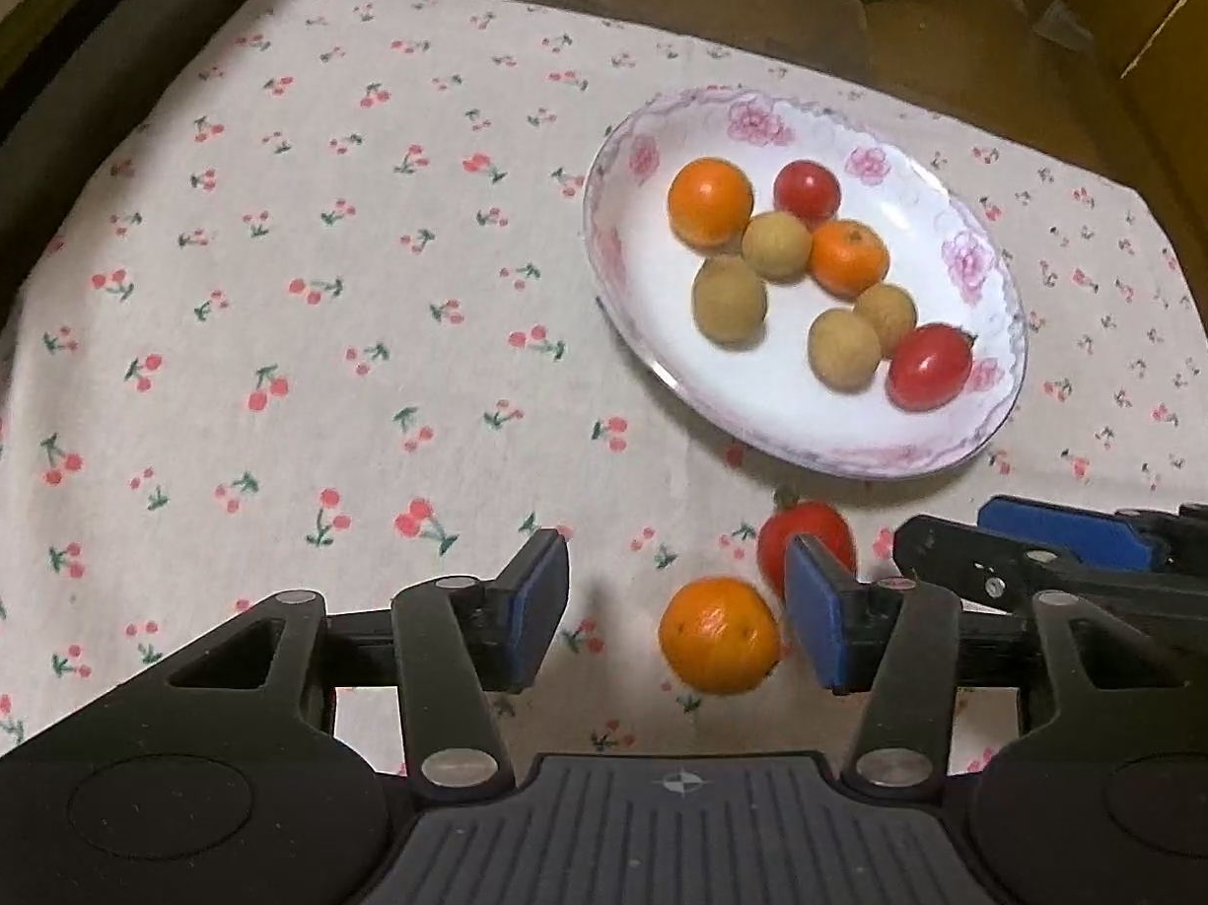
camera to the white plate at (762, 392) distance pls Estimated at 26.4 cm.
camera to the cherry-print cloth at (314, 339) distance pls Estimated at 22.7 cm.
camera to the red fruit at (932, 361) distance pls Estimated at 26.3 cm.
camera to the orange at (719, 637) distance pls Estimated at 19.5 cm.
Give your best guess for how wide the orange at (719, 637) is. Somewhere near 3.2 cm.
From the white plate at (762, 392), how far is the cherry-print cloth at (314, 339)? That's roughly 15.8 cm.
